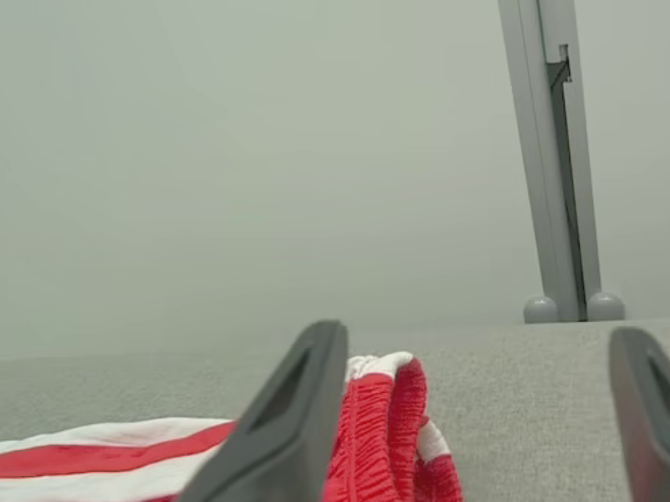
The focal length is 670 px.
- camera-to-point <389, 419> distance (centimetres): 24
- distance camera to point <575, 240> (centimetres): 68
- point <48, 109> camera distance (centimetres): 86
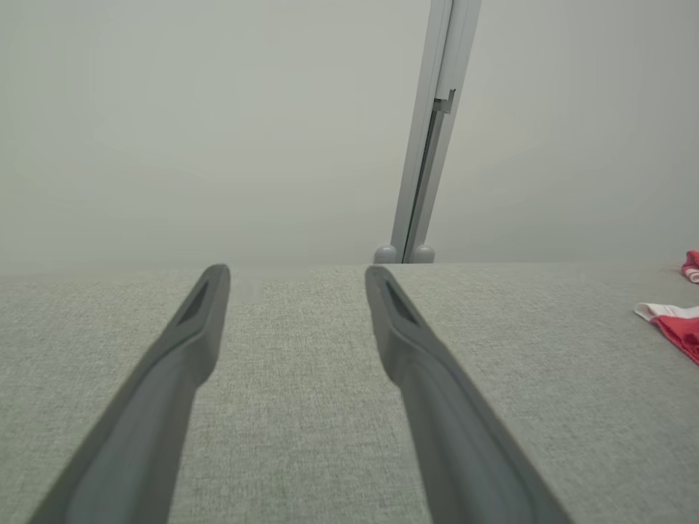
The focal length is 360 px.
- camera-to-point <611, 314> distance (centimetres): 30
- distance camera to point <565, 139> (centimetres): 62
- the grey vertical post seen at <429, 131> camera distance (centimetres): 58
